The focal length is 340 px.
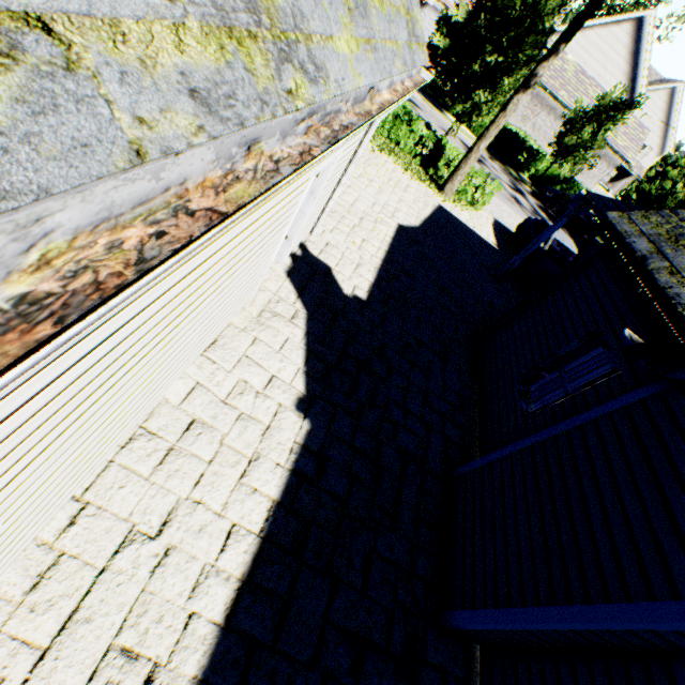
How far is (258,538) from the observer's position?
364cm

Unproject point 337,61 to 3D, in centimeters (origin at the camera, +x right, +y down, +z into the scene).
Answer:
(-3, -174, 213)

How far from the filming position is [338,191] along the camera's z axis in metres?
6.67

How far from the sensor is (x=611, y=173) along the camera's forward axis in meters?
46.2

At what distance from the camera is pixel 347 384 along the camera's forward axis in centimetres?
552

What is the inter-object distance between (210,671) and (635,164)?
5846cm

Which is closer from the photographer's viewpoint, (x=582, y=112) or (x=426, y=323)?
(x=426, y=323)

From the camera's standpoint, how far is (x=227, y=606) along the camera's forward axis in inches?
126

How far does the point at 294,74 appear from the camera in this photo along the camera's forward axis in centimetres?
162

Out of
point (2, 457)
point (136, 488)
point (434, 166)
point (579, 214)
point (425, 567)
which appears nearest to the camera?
point (2, 457)

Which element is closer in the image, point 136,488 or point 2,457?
point 2,457

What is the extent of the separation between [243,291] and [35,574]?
11.0 feet

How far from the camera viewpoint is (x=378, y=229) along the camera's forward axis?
30.4 ft

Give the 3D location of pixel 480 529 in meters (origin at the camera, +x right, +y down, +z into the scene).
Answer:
(1.76, 2.40, 4.39)

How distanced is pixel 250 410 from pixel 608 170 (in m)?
37.5

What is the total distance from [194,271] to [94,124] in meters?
1.75

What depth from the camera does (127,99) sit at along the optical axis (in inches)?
33.2

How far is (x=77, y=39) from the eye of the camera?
2.46 feet

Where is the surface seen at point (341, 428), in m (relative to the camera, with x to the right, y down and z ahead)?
(-0.01, 1.25, 4.98)

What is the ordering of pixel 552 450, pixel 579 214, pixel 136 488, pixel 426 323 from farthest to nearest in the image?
pixel 579 214
pixel 426 323
pixel 552 450
pixel 136 488

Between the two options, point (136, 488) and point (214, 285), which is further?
point (136, 488)

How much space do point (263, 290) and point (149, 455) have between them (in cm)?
309

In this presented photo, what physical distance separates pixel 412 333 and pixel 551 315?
265cm
